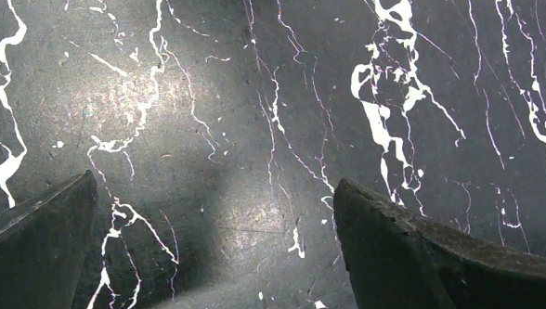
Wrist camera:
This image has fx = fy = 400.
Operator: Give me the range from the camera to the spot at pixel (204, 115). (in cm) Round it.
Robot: About 19 cm.
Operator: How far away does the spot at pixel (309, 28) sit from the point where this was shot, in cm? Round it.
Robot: I'd say 22 cm.
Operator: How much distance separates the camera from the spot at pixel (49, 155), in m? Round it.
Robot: 0.16 m or so.
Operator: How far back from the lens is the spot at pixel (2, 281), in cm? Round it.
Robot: Maybe 8 cm.
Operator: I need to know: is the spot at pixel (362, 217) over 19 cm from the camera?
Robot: No
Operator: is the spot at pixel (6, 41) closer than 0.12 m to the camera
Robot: No
